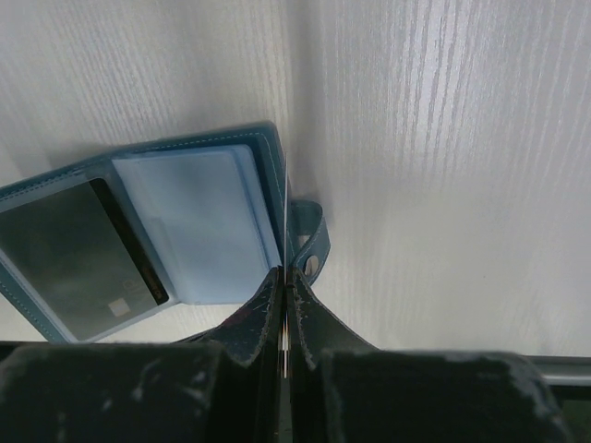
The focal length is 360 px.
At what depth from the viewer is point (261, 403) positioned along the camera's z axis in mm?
54

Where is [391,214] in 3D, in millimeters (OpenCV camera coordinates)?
(48, -5, 182)

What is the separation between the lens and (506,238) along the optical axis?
183 mm

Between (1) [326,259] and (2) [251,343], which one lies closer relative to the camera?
(2) [251,343]

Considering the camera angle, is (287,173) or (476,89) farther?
(287,173)

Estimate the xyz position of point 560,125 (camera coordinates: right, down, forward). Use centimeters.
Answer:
(11.0, -4.2, 14.9)

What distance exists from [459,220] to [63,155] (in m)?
0.202

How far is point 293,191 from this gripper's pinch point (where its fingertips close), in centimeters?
4.8

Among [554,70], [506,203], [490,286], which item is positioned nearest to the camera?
[554,70]

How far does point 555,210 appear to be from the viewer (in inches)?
6.73

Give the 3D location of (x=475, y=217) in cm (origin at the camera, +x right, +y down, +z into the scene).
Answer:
(8.9, -0.4, 17.8)

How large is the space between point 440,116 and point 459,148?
0.017 meters

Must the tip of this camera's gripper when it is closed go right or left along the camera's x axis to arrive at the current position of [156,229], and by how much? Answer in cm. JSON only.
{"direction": "left", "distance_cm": 7.0}

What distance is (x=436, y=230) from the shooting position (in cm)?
18.4

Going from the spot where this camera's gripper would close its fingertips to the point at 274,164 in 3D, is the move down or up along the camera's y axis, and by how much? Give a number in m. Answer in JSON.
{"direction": "up", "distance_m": 0.048}

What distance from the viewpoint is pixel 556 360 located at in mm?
230

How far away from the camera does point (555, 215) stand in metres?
0.172

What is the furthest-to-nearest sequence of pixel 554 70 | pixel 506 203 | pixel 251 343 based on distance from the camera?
pixel 506 203
pixel 554 70
pixel 251 343

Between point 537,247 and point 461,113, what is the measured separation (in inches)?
3.40

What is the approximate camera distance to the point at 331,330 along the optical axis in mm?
83

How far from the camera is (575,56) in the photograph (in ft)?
0.442

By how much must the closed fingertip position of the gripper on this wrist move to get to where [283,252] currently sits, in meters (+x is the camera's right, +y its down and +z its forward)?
(-0.002, -0.006, 0.035)

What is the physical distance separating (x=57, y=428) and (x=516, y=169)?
7.20 inches

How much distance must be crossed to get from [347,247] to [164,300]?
0.373 feet

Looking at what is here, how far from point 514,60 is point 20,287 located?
0.806 ft

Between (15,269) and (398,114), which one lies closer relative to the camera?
(398,114)

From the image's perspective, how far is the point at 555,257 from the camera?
0.186 meters
